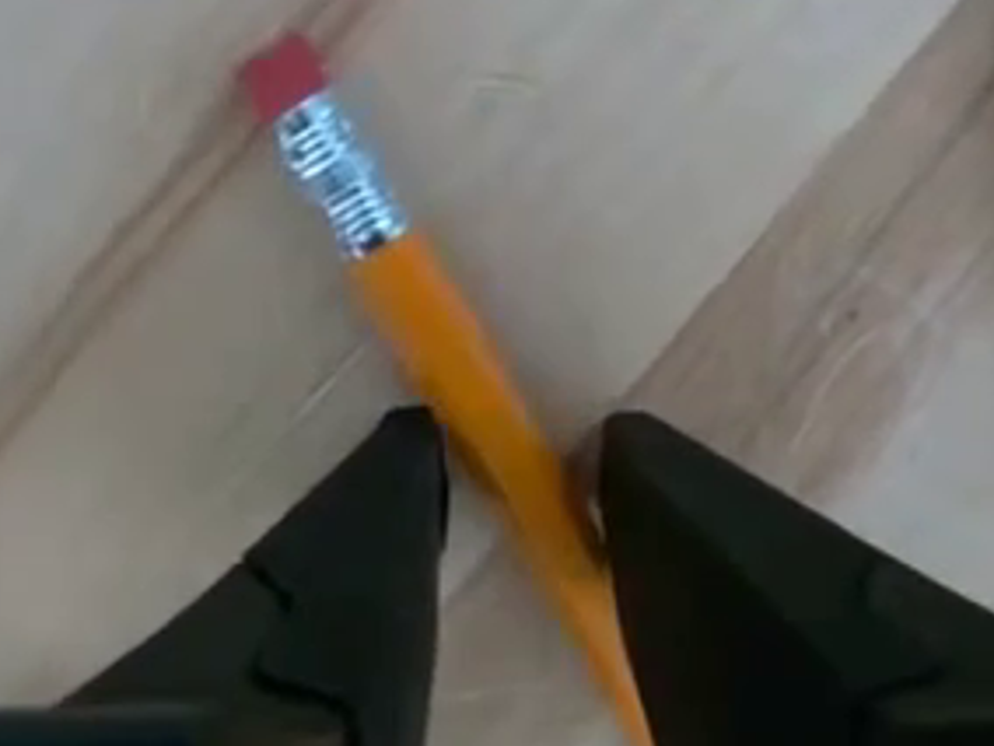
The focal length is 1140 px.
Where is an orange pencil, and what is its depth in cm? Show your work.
Pixel: (428, 327)
Edge pixels: (267, 46), (632, 673)
Size in the image = sqrt((632 - 267)^2 + (673 - 46)^2) = 726 px
Physical size ≈ 6.0 cm
Depth = focal length * physical size / size in the image = 1140 * 6.0 / 726 = 9.4 cm
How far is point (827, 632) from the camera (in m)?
0.063
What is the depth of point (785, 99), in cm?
9.0
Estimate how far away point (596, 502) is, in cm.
9.5
